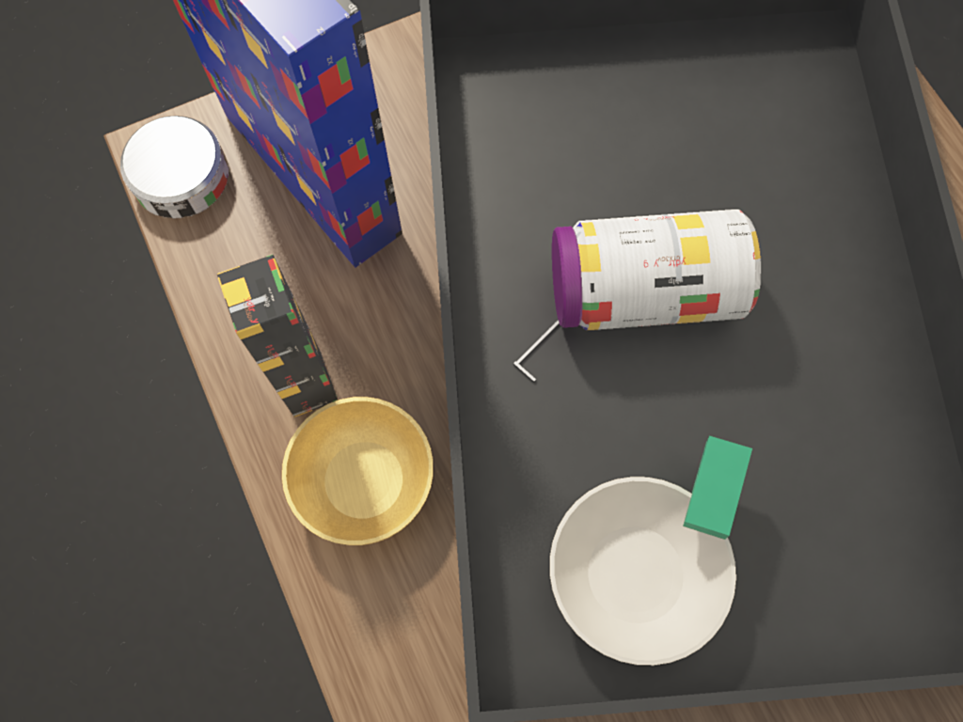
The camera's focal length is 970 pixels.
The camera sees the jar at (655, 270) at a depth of twenty-eight inches.
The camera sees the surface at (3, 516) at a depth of sixty-two inches.
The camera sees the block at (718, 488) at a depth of twenty-seven inches.
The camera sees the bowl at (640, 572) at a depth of twenty-eight inches.
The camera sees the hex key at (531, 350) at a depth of thirty-one inches.
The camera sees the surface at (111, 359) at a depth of sixty-five inches.
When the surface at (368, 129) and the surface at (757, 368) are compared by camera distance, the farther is the surface at (757, 368).
